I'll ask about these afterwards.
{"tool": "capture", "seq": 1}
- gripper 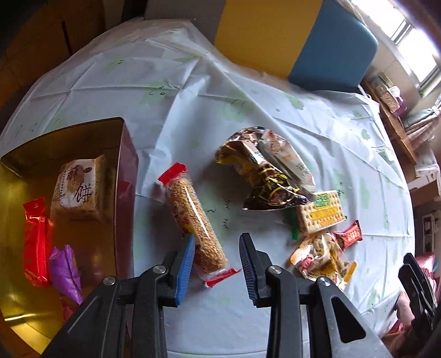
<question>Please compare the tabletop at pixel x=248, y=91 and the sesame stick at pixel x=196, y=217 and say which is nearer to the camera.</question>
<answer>The sesame stick.</answer>
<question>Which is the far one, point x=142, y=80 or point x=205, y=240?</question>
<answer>Point x=142, y=80.</answer>
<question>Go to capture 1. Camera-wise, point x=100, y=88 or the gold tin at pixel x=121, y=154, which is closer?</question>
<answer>The gold tin at pixel x=121, y=154.</answer>
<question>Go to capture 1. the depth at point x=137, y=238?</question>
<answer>150 millimeters.</answer>
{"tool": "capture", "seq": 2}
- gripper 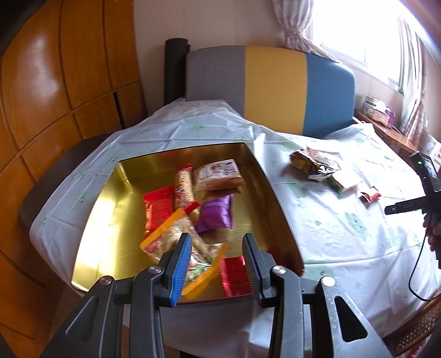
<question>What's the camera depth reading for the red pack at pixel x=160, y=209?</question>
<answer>256 millimeters.</answer>
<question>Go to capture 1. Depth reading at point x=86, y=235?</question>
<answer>137 millimeters.</answer>
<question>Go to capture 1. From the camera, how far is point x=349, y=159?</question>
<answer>251 millimeters.</answer>
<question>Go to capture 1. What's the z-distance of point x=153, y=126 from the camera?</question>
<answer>189 millimeters.</answer>
